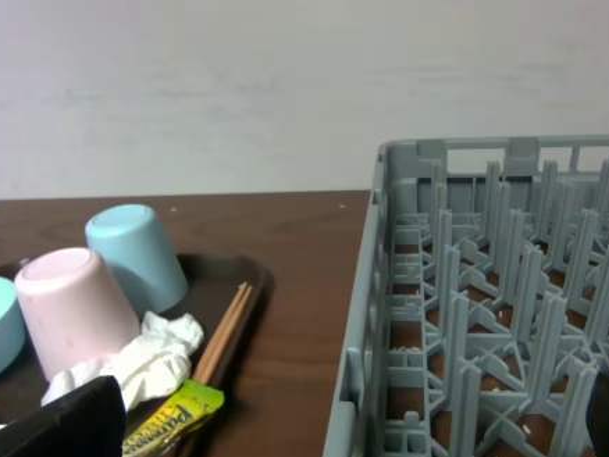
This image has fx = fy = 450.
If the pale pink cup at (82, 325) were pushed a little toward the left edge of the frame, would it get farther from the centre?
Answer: yes
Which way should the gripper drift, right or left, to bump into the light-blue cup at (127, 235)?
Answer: left
